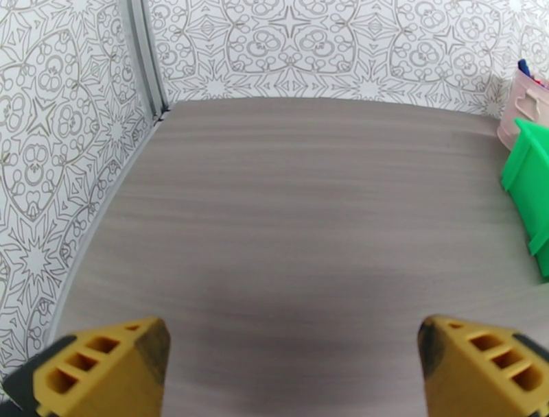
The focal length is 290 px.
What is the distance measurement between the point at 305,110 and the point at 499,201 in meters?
0.275

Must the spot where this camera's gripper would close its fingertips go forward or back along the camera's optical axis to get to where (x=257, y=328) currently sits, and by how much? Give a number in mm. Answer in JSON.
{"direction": "forward", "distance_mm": 90}

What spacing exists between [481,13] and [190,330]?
532mm

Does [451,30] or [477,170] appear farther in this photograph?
[451,30]

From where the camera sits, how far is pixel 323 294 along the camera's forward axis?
198 millimetres

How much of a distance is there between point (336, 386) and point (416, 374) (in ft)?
0.183

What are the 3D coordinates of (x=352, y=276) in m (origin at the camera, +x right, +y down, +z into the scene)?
(0.049, 0.058, 0.207)

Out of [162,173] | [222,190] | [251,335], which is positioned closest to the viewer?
[251,335]

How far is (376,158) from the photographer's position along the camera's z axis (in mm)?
301

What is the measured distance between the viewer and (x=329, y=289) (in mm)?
200

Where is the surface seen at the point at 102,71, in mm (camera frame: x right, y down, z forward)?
(-256, -177, 299)

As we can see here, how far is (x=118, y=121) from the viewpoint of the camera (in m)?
0.359

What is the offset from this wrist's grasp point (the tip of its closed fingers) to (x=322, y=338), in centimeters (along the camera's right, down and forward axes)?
(2.1, 4.4, 8.4)

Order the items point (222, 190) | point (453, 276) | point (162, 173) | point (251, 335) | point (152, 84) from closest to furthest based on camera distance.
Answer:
1. point (251, 335)
2. point (453, 276)
3. point (222, 190)
4. point (162, 173)
5. point (152, 84)

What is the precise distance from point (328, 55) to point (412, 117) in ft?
0.496

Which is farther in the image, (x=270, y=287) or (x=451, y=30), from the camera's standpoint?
(x=451, y=30)

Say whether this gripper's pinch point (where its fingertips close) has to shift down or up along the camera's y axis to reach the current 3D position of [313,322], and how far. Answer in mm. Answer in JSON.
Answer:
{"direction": "down", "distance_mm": 36}

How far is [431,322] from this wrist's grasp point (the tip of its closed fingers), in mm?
49

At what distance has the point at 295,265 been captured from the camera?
21.5 cm

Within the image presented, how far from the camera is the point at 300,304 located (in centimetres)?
19.2

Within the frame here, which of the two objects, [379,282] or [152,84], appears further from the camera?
[152,84]

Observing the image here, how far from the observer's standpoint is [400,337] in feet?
0.556

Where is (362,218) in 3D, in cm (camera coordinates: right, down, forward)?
(6.5, 1.6, 24.5)

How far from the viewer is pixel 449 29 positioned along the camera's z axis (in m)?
0.313

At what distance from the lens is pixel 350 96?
423mm

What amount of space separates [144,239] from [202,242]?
0.058 meters

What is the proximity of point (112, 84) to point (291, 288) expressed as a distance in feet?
1.204
